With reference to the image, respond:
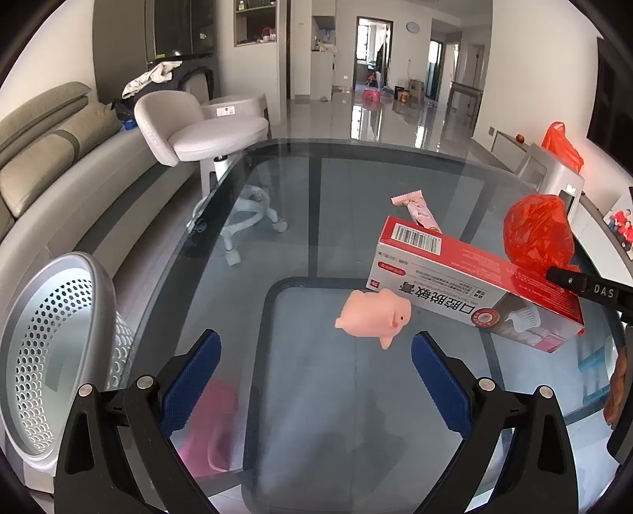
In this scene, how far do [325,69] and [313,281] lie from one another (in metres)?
4.090

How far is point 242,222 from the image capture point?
0.271 meters

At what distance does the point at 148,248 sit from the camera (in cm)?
82.6

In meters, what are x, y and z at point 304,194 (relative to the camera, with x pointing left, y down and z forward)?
(0.017, -0.096, 0.322)

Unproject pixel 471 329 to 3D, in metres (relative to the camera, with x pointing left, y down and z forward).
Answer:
(-0.131, 0.055, 0.170)

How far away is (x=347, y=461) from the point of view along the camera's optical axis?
0.115 metres

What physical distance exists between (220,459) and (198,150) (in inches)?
25.42

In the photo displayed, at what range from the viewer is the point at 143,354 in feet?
0.490

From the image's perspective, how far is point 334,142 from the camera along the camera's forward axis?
44.2 centimetres

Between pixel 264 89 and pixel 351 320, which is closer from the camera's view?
pixel 351 320

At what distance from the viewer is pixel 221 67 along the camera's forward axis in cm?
149.8

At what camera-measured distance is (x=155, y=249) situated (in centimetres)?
82.1

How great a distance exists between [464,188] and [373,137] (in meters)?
2.070

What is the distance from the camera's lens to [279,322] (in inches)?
7.37

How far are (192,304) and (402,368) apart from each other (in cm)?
17.9

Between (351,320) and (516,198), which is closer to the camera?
(351,320)

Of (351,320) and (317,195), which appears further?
(317,195)
